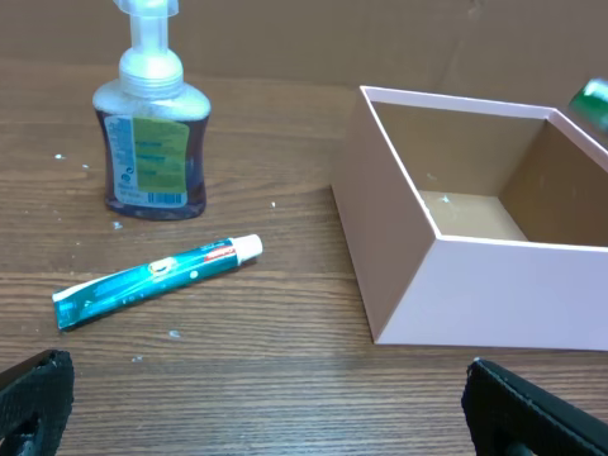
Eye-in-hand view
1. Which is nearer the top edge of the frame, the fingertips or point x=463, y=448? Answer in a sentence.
The fingertips are closer to the top edge than point x=463, y=448.
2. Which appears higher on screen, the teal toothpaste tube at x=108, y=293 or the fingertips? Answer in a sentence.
The teal toothpaste tube at x=108, y=293 is higher in the camera image.
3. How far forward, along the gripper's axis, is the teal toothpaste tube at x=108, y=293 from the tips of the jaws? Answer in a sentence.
Projected onto the approach axis, the distance from the fingertips to the teal toothpaste tube at x=108, y=293 comes to 151 millimetres.
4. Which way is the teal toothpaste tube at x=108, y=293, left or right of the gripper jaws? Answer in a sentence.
From the hand's current position, the teal toothpaste tube at x=108, y=293 is to the left.
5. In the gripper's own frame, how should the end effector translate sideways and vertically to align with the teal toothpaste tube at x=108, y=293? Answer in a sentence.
The in-plane displacement from the gripper axis to the teal toothpaste tube at x=108, y=293 amounts to 102 millimetres left and 83 millimetres down.
